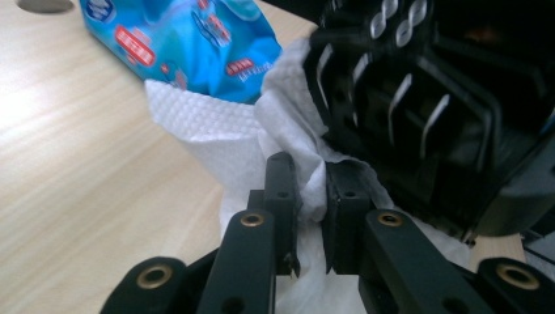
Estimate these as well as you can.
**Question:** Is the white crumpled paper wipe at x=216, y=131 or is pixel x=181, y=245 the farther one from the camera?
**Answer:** pixel x=181, y=245

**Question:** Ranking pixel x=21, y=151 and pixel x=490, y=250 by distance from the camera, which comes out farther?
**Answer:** pixel x=490, y=250

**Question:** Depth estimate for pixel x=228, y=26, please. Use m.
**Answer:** around 0.225 metres

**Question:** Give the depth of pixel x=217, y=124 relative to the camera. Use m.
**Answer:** around 0.123 metres

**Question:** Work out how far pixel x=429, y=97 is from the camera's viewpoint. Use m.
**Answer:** around 0.068 metres

